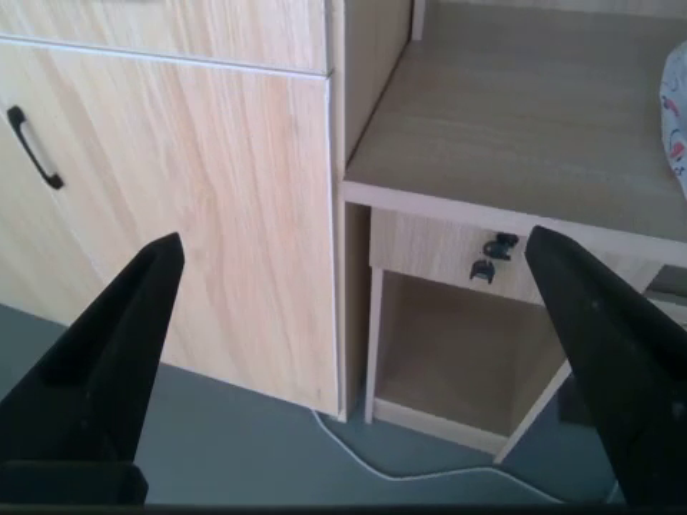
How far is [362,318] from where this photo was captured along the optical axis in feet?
2.499

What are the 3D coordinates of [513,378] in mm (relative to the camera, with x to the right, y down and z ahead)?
(324, 234, 931)

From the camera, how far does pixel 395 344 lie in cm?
97.2

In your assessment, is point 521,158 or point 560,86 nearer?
point 521,158

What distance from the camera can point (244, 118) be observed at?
1.476 ft

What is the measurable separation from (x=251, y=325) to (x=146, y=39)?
44.3 centimetres

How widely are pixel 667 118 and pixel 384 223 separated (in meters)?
0.297

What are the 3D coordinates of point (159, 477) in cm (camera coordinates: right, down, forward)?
(-36.7, 43.7, 90.1)

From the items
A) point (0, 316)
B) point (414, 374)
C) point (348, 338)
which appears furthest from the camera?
point (0, 316)

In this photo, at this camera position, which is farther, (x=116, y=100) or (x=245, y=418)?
(x=245, y=418)

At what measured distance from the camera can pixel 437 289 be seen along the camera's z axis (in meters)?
1.056

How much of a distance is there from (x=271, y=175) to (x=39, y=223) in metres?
0.441

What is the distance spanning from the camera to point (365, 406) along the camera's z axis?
914mm

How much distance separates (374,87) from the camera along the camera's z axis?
52.9 centimetres

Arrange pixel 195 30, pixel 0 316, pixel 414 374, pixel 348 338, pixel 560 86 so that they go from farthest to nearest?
pixel 0 316 → pixel 414 374 → pixel 348 338 → pixel 560 86 → pixel 195 30

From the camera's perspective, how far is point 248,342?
0.781 m

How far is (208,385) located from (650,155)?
34.94 inches

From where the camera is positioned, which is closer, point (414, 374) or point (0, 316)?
point (414, 374)

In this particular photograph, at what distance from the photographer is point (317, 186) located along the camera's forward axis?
0.490 m

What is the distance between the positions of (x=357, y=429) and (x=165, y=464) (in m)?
0.395

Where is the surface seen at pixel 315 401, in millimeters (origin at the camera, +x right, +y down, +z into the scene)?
(-55, 272, 885)

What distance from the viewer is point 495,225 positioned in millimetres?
467

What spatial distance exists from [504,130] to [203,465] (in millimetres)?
818
